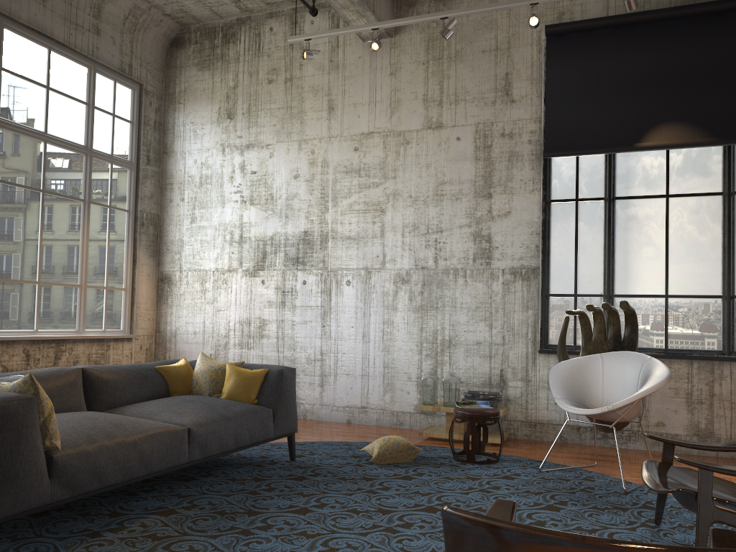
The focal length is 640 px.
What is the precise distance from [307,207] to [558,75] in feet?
10.8

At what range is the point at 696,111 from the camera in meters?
6.41

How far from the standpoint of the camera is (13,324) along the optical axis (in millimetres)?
6865

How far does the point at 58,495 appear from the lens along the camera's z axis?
329 centimetres

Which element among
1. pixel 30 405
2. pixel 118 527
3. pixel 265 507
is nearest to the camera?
pixel 30 405

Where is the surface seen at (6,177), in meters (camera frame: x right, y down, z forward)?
(-3.85, -1.26, 6.77)

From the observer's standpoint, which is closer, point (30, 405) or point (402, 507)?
point (30, 405)

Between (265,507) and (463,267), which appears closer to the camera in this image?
(265,507)

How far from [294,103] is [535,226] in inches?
137

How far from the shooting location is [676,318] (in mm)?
6501

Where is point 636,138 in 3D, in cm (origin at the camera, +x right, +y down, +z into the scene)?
(278, -164, 659)

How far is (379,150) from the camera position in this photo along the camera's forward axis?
769 centimetres

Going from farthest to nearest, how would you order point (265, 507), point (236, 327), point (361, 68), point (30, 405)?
point (236, 327)
point (361, 68)
point (265, 507)
point (30, 405)

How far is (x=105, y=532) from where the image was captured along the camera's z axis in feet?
11.8

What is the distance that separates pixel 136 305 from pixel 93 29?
11.4 ft

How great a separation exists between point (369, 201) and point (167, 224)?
3.02 metres

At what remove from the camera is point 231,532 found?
12.0 ft

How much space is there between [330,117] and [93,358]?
4.17m

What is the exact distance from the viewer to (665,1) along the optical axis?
6.58 meters

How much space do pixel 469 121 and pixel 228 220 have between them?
3.38 m

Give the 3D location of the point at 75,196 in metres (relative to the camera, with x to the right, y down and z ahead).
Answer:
(-3.50, -1.20, 7.63)

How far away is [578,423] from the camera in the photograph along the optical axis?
6707 millimetres

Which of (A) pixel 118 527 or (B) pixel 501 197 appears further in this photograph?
(B) pixel 501 197
